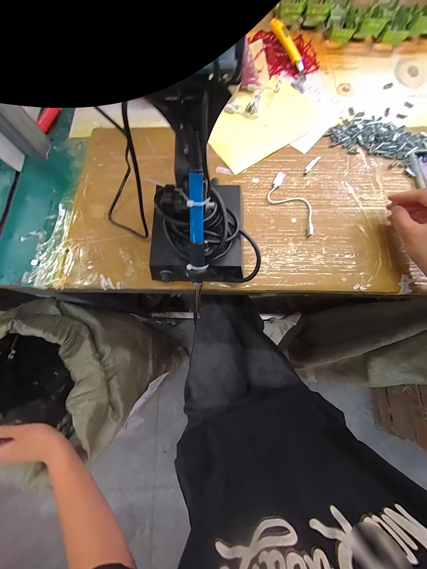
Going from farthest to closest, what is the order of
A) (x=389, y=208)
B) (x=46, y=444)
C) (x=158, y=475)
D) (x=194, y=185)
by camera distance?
(x=158, y=475) → (x=46, y=444) → (x=389, y=208) → (x=194, y=185)

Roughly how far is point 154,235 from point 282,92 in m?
0.40

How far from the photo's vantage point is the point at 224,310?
0.48 m

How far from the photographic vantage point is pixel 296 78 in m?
0.40

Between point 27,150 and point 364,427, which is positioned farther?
point 364,427

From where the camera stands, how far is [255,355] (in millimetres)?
494

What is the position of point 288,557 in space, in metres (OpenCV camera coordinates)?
(0.075, 0.275, 0.195)

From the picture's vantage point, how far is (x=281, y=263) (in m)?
0.31

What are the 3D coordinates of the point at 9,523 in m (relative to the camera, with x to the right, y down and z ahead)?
(-0.933, 1.094, 0.890)

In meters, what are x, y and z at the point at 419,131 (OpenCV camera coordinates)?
(0.383, -0.285, 0.361)

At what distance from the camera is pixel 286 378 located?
0.46m

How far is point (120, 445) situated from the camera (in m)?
0.94

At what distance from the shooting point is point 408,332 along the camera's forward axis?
39.9 cm

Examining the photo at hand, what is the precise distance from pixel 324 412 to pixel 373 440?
88.9 centimetres

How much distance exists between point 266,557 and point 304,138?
584 millimetres

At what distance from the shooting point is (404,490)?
0.798 ft

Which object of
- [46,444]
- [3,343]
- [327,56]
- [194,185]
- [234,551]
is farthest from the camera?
[3,343]

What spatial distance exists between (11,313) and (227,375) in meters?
0.56

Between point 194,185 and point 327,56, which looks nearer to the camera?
point 194,185

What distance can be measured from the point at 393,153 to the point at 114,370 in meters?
0.73

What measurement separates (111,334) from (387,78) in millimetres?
845

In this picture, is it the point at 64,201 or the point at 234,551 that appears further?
the point at 64,201

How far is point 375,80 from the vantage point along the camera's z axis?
392mm
